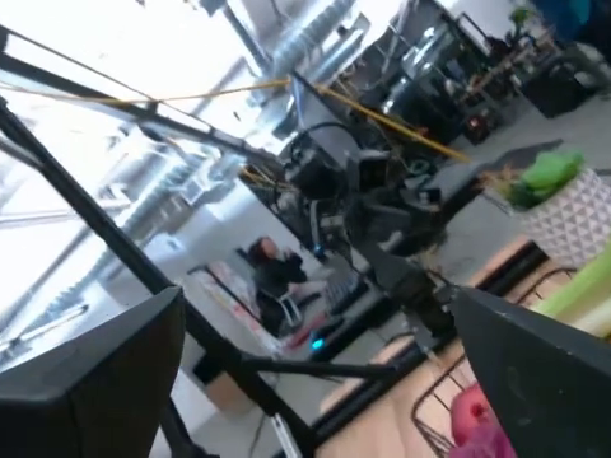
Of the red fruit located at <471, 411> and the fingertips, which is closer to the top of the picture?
The fingertips
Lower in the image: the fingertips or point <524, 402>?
Point <524, 402>
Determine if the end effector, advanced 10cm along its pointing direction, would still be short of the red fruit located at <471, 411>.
Yes
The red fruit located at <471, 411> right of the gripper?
Yes
